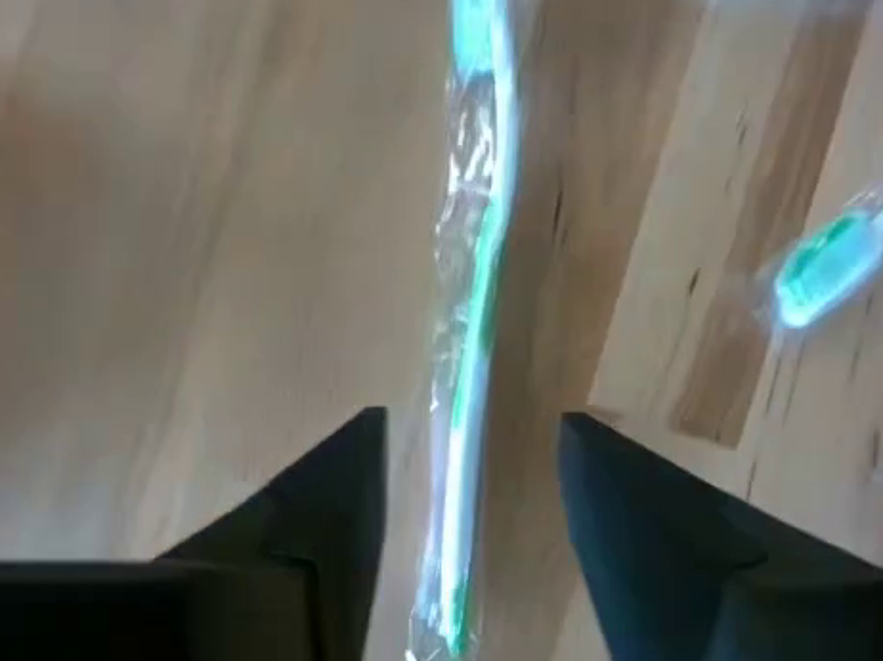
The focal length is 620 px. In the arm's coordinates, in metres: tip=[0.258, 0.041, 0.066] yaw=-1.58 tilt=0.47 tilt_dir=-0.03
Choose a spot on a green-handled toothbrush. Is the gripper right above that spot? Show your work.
Green-handled toothbrush: at (469, 356)
Where the gripper would land: (457, 439)
Gap right in the picture ≈ 0.004 m
Gap up in the picture ≈ 0.021 m
Picture right, in the arm's axes = (cos(yaw), sin(yaw)) = (cos(-1.58), sin(-1.58)) = (-0.009, -1.000)
Picture up, in the arm's axes = (-sin(yaw), cos(yaw)) = (1.000, -0.009)
Move = gap right * picture right + gap up * picture up = 0.004 * (-0.009, -1.000) + 0.021 * (1.000, -0.009) = (0.021, -0.004) m
Target = tip + move = (0.258, 0.041) + (0.021, -0.004) = (0.279, 0.037) m
Length of the move = sqrt(0.021^2 + (-0.004)^2) = 0.021 m
Lined up (within 0.02 m)? 0.021 >= 0.02, so no
